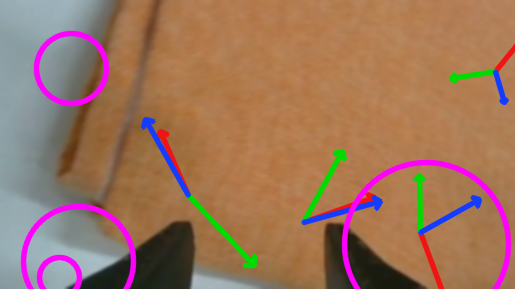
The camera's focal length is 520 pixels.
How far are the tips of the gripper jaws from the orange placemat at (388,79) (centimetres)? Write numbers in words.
twenty centimetres
